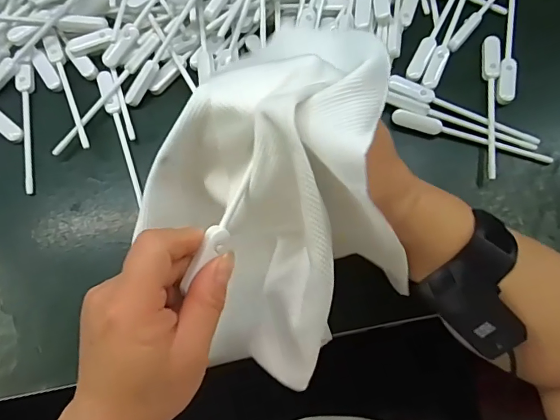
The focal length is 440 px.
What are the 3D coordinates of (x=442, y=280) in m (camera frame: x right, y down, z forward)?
(0.096, 0.042, 0.258)

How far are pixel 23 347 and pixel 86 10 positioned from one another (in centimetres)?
30.6

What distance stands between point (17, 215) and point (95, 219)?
67 mm

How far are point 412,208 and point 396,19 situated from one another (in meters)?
0.227

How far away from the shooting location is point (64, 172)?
393 millimetres

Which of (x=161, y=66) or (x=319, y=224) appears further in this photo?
(x=161, y=66)

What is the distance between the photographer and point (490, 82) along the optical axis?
40.1 centimetres

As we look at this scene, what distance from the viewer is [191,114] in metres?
0.259

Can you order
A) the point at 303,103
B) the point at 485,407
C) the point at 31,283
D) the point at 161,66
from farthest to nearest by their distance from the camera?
the point at 485,407, the point at 161,66, the point at 31,283, the point at 303,103

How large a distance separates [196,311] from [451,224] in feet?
0.553

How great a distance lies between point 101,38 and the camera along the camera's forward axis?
40.5cm

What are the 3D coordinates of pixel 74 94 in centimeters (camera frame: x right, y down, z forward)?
(-18.7, -10.5, 39.8)

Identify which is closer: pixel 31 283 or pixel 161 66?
pixel 31 283

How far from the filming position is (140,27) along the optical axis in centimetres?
40.6

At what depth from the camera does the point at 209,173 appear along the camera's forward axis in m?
0.298

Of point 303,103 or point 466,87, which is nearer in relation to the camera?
point 303,103

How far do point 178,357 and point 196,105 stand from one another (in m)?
0.140

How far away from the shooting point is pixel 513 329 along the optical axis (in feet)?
0.895

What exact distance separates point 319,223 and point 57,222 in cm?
25.6

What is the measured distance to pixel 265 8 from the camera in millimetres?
392

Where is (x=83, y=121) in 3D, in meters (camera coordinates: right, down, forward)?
(-0.176, -0.079, 0.392)

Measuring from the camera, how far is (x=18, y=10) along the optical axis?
15.88 inches

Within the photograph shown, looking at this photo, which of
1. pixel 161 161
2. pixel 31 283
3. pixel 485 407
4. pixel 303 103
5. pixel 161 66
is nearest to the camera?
pixel 303 103
